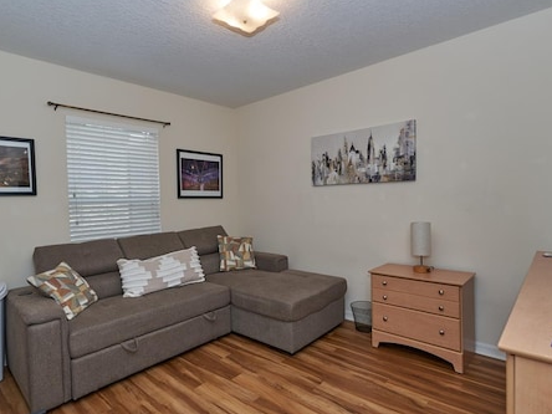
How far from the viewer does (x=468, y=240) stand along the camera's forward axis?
269 centimetres

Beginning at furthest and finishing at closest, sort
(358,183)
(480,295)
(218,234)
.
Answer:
(218,234) > (358,183) > (480,295)

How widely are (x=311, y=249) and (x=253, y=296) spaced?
3.49 ft

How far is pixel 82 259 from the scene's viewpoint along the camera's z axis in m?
2.63

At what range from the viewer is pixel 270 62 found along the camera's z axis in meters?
2.89

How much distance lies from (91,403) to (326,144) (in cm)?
288

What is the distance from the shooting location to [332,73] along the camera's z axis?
3264mm

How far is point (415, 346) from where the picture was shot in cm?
258

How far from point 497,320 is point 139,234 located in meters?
3.19

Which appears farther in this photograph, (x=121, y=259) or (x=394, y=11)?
(x=121, y=259)

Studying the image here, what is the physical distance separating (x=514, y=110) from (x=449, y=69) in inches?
22.0

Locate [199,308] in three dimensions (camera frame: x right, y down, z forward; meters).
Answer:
(-0.64, 0.83, 2.67)

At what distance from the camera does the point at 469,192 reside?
267 cm

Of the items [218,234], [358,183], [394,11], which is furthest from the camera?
[218,234]

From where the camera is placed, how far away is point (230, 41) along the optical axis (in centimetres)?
245

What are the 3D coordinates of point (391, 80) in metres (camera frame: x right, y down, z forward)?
(1.00, -1.12, 2.98)

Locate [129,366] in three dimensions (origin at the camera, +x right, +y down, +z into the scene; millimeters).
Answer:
(-1017, 1099, 2222)

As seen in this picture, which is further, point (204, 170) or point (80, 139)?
point (204, 170)

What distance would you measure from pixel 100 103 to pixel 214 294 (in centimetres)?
209

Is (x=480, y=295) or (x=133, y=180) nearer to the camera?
(x=480, y=295)

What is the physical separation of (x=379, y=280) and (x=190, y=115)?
2.72 metres

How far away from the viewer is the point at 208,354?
2621mm

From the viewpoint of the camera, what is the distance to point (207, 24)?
7.17 feet
